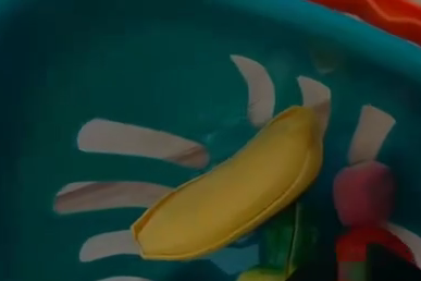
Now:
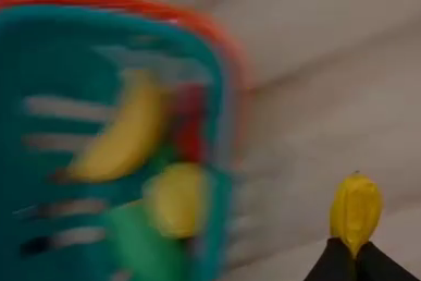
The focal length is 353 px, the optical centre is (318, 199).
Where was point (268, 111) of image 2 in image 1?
hidden
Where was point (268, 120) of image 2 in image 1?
hidden
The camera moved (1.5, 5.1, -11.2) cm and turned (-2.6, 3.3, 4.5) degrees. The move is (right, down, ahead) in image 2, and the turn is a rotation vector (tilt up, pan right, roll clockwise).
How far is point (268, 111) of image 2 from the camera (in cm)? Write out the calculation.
Match in image 1: hidden, so can't triangulate
Depth ≈ 29.3 cm
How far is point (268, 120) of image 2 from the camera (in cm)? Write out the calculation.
Match in image 1: hidden, so can't triangulate
Depth ≈ 29.4 cm
